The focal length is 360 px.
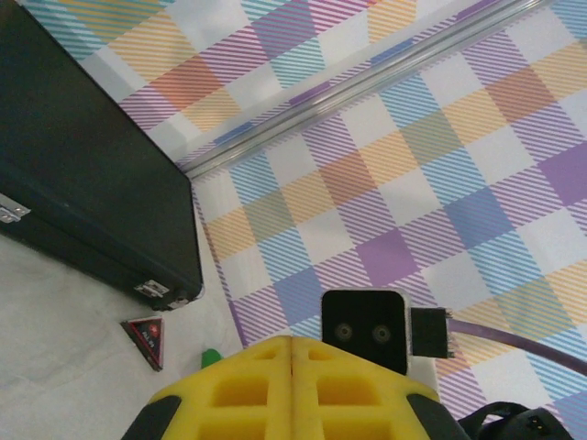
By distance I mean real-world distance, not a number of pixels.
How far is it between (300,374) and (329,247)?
634 mm

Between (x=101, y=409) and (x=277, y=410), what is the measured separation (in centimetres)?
32.0

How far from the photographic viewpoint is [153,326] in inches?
16.07

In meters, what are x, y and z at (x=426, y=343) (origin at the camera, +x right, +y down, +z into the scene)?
(0.062, 0.055, 0.161)

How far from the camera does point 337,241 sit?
2.286 ft

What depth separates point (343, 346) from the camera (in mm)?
172

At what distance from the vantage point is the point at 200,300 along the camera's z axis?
56.2 centimetres

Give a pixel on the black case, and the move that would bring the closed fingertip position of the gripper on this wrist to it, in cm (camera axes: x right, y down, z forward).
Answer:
(83,183), offset (-17.6, -6.7, 21.2)

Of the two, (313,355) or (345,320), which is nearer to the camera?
(313,355)

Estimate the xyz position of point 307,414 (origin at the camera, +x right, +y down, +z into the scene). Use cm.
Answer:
(0.3, 3.1, 5.8)

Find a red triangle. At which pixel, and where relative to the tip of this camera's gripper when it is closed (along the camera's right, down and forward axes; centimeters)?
(149,337), offset (-15.3, 9.3, 30.1)

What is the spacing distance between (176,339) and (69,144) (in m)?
0.265

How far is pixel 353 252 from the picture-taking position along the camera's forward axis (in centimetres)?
68.5

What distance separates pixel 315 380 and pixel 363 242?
63.1 centimetres

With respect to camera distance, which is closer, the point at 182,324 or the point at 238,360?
the point at 238,360

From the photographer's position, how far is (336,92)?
73.1 cm

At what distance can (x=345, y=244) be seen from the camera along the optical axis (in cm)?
69.2

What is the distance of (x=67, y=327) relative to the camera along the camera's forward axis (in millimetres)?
309

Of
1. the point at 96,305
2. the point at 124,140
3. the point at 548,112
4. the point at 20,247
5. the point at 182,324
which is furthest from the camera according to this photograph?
the point at 548,112
